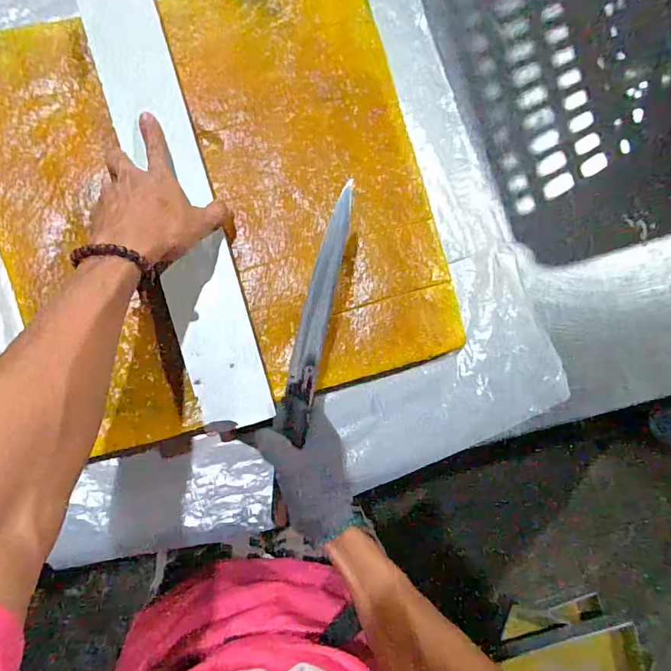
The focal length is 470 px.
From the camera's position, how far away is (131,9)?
46.5 centimetres

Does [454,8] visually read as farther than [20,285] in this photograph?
Yes

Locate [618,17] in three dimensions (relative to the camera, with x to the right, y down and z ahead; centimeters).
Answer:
(33.0, -37.1, 58.6)

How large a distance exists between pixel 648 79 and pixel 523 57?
16.1 cm

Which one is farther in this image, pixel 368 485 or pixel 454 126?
pixel 454 126

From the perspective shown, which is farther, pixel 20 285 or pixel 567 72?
pixel 567 72

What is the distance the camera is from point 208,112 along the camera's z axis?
19.01 inches

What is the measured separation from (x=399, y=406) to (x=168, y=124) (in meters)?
0.37

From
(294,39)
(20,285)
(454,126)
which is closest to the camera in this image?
(20,285)

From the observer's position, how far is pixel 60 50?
471 millimetres

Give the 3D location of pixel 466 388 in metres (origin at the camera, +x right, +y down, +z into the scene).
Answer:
(0.148, 0.062, 0.534)

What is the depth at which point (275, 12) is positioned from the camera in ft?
1.65

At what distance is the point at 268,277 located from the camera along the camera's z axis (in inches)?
18.96

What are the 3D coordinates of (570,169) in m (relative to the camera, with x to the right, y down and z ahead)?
(0.274, -0.192, 0.572)

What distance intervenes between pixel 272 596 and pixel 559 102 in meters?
0.65

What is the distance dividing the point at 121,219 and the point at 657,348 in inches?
23.75

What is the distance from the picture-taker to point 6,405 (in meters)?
0.25

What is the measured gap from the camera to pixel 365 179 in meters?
0.50

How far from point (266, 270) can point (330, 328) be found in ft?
0.29

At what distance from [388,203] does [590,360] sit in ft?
1.02

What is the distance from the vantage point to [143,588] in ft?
1.50

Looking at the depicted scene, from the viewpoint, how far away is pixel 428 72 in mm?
550

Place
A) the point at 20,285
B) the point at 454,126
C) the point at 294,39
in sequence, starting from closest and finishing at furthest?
the point at 20,285 < the point at 294,39 < the point at 454,126
